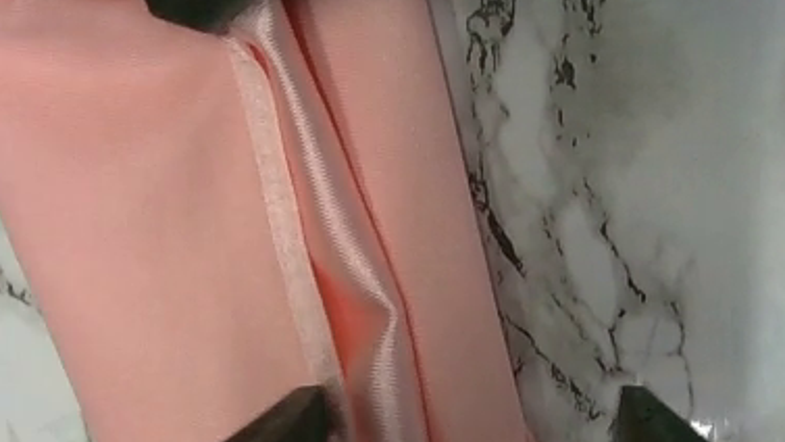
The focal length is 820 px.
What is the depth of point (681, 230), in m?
0.150
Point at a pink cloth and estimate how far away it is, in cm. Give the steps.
Pixel: (240, 219)
Endpoints: (66, 367), (462, 182)
Span in pixels = sqrt((462 - 66)**2 + (367 - 182)**2) = 437 px
Actual span ~ 8.4 cm
Distance = focal length * actual span / span in pixels = 820 * 8.4 / 437 = 15.8 cm
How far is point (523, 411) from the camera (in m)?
0.166
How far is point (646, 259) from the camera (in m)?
0.153
